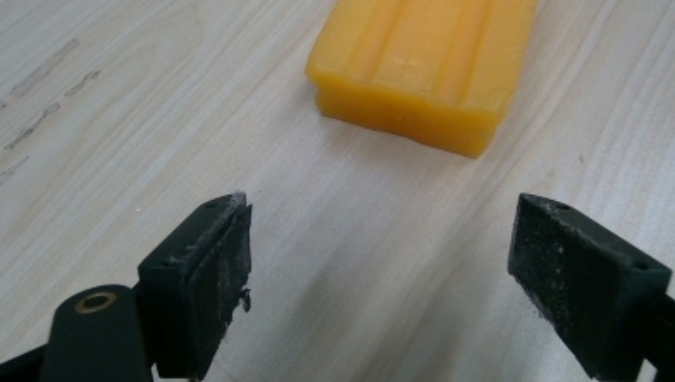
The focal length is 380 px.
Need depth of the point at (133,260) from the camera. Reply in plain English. Around 14.3 centimeters.
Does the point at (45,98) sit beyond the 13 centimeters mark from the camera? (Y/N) Y
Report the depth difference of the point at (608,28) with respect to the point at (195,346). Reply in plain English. Around 9.2 centimeters deeper.
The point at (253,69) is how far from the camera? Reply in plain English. Approximately 17.3 centimeters.
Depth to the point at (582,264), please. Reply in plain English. I'd estimate 7.1 centimeters.
